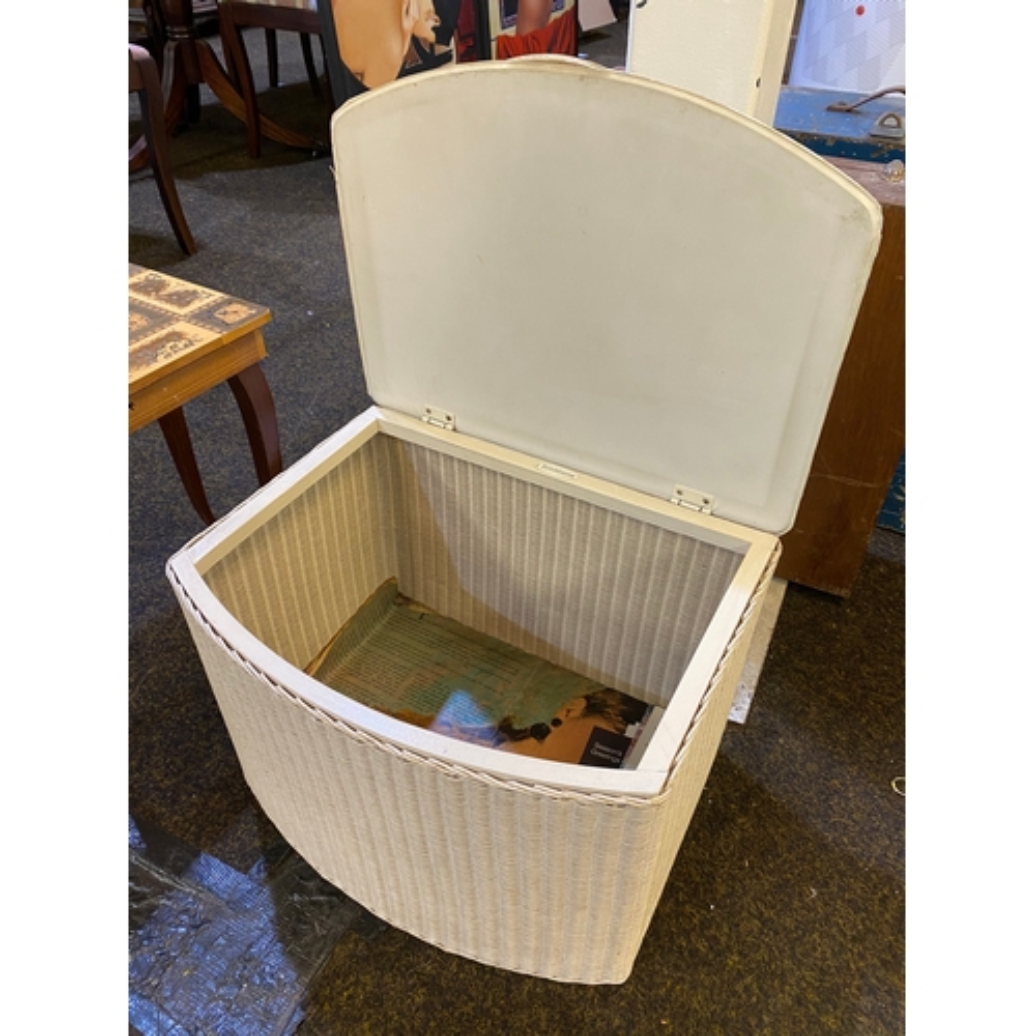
1. I'd like the distance from the camera to the newspaper inside basket at pixel (x=477, y=686). Roughly is fine. Write numbers in words.
one hundred twenty-five centimetres
2. Is point (x=185, y=699) nearer than 60 centimetres to the camera or not?
no
3. How far off is the woven wicker lid at pixel (x=601, y=274) from whoever took this picture? Roughly is fine. Write numbers in words.
one hundred centimetres
4. What distance separates point (x=622, y=255) from the camera? Roughly is fine. Write numbers in words.
ninety-eight centimetres
5. Kindly provide the distance between the newspaper inside basket at pixel (x=477, y=686) and the woven wicker lid at pixel (x=601, y=274). Roughly is fine. Write numbers in words.
forty-seven centimetres
6. Quick one: depth of point (x=703, y=413)? Roughly is fine. Write numbers in words.
one hundred three centimetres
